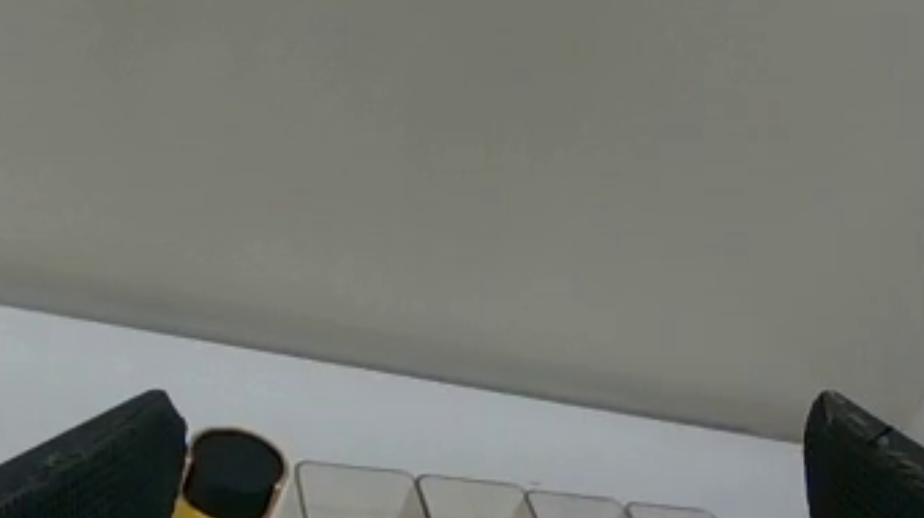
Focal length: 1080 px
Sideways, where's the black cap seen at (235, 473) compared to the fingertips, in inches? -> My estimate is 4 inches left.
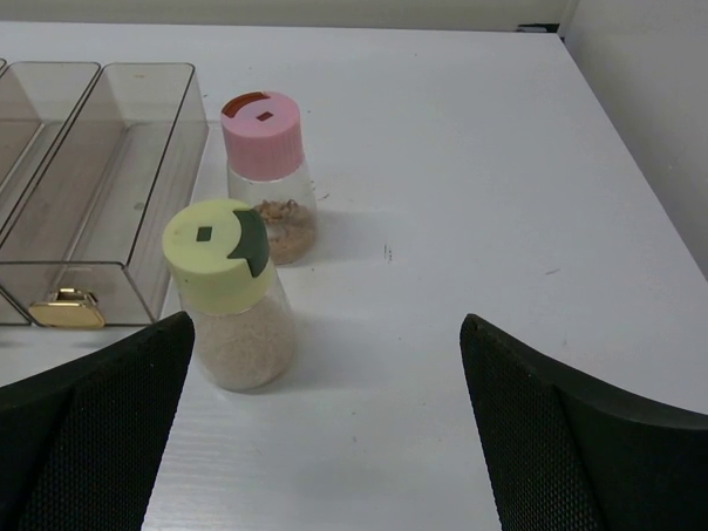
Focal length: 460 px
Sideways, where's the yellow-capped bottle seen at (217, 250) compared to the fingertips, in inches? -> My estimate is 2 inches left.
